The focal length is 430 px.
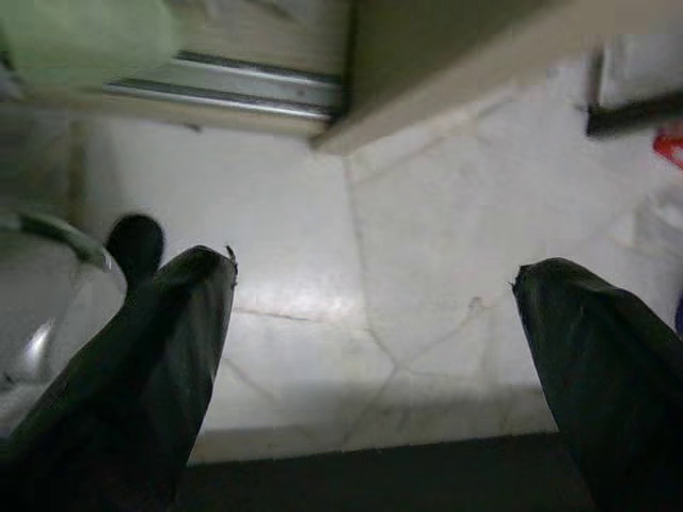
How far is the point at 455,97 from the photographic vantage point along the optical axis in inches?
10.13

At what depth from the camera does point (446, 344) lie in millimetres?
713

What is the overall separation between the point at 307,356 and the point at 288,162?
0.956 ft

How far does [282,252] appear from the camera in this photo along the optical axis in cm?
62.7

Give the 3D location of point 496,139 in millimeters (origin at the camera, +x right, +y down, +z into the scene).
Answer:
(250, -184, 692)

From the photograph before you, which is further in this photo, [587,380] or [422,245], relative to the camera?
[422,245]

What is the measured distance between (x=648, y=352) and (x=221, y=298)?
0.076 meters

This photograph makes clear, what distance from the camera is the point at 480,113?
68.0 centimetres

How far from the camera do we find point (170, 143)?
0.555m

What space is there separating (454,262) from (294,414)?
34.8cm

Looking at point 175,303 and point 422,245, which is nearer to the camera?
point 175,303

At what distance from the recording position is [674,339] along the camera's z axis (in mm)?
65

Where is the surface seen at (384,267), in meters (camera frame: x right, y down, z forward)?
(0.067, 0.022, 0.673)

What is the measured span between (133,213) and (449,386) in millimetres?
558

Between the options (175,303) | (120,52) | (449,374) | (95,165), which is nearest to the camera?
(175,303)

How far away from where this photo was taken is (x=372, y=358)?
2.241 ft

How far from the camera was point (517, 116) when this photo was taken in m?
0.695
